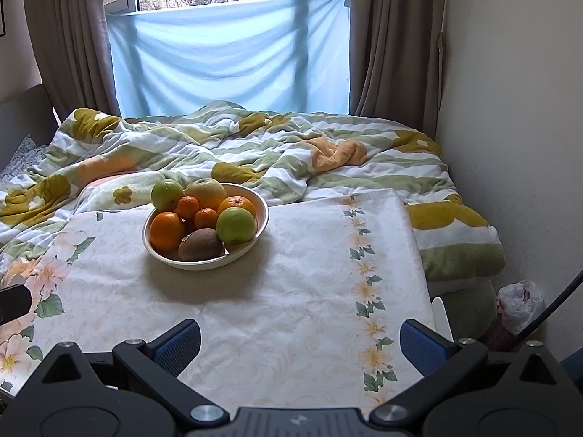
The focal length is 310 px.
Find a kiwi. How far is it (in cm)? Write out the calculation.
Position in the image: (200, 244)
Opposite edges: (196, 230), (203, 260)
Size in pixels = √((203 − 196)² + (260 − 230)²) = 31 px
Actual size ≈ 4.2 cm
Distance = focal length × actual size ÷ size in pixels = 310 × 4.2 ÷ 31 = 42.0 cm
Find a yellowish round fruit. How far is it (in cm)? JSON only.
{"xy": [205, 193], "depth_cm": 46.1}
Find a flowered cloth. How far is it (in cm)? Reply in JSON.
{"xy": [302, 292], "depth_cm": 39.4}
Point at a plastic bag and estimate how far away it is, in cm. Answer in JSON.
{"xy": [521, 305], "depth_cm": 65.4}
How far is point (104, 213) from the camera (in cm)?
52.6
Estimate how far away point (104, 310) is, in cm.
36.5
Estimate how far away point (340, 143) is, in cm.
103.7
